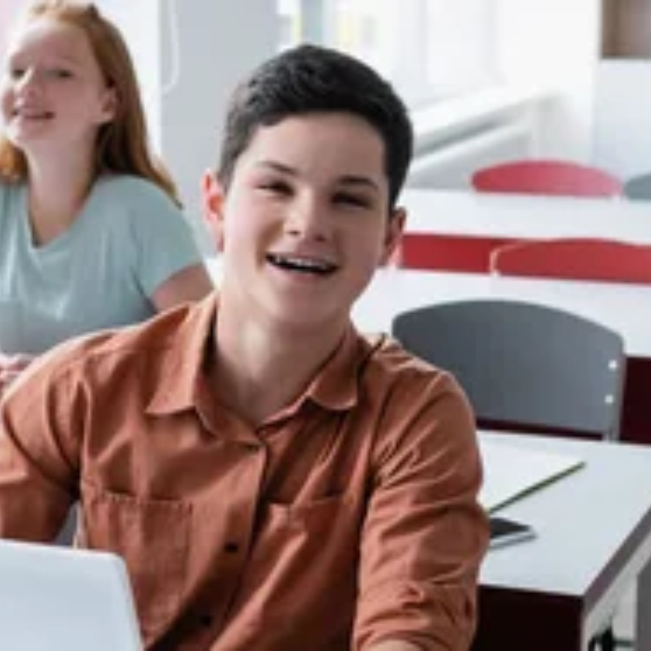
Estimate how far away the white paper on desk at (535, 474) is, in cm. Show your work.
Opposite edges: (481, 460), (584, 461)
Actual span ≈ 10.8 cm
Apparent span = √((584 − 481)² + (461 − 460)²) = 103 px
Focal length ≈ 2330 px
Depth = focal length × actual span ÷ apparent span = 2330 × 10.8 ÷ 103 = 244.3 cm
